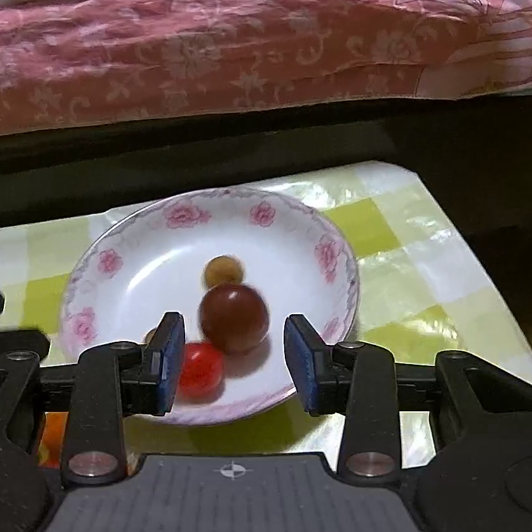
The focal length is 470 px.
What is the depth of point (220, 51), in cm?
34.6
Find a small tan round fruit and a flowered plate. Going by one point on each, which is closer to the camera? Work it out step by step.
Small tan round fruit: pixel (223, 268), depth ≈ 29.4 cm
Flowered plate: pixel (142, 271), depth ≈ 32.5 cm
Compare the depths: 29.4 < 32.5
Closer to the camera: small tan round fruit
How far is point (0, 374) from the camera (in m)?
0.080
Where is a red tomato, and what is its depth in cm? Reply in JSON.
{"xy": [202, 375], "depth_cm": 23.4}
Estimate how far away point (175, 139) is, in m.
0.377
